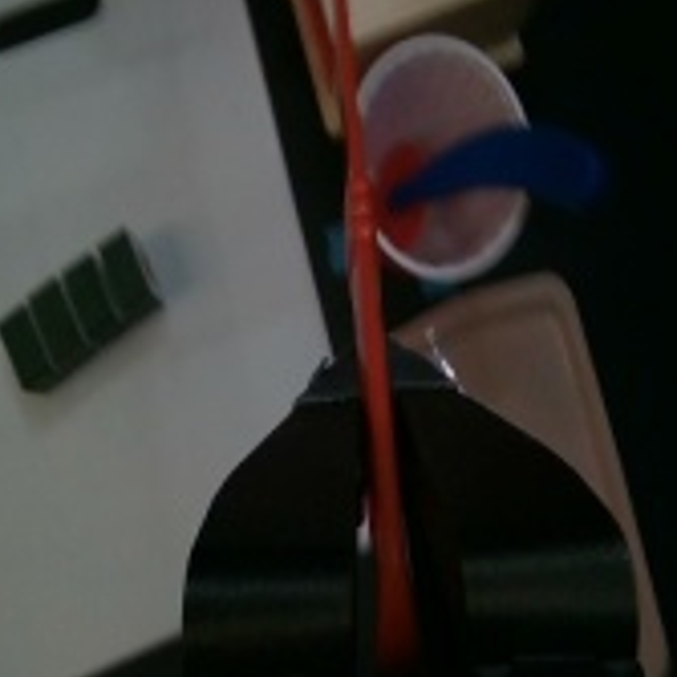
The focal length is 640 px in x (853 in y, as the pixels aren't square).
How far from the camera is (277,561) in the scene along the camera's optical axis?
7.5cm

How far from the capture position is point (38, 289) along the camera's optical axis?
1.274ft

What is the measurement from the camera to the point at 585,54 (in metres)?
0.468

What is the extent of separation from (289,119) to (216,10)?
0.080 metres

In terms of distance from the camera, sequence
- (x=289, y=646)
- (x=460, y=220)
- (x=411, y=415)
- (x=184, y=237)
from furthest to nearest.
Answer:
(x=184, y=237)
(x=460, y=220)
(x=411, y=415)
(x=289, y=646)

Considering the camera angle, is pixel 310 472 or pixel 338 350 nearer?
pixel 310 472

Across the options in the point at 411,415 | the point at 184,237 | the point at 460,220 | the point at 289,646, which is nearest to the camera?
the point at 289,646

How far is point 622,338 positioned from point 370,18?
0.249 m

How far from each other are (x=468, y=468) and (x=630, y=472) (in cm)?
39.8

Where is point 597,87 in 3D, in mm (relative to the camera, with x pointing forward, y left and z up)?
(466, -194, 141)

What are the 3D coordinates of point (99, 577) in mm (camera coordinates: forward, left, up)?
(410, 153, -114)

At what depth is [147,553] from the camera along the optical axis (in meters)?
0.413

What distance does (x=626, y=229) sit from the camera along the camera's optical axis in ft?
1.499

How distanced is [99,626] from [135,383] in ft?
0.383

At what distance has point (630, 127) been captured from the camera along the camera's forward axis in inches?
18.27

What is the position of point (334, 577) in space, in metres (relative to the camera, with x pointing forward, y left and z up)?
(0.073, 0.000, -0.020)

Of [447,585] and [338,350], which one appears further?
[338,350]

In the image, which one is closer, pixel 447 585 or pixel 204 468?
pixel 447 585

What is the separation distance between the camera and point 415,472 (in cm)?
9.7

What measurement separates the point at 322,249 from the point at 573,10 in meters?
0.238

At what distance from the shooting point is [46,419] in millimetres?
419

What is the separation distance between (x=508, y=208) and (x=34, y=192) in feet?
1.032

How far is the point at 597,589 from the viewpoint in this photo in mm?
73
